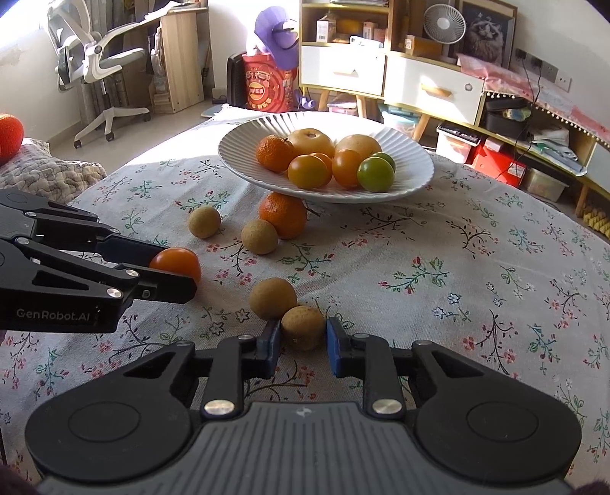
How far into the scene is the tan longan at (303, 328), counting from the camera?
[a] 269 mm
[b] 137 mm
b
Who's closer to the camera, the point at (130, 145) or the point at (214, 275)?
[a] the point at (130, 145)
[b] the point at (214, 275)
b
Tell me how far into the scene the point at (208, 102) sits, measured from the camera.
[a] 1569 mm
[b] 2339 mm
a
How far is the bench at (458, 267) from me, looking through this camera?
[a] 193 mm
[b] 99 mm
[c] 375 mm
a
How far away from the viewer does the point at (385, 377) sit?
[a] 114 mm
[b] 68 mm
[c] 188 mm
b
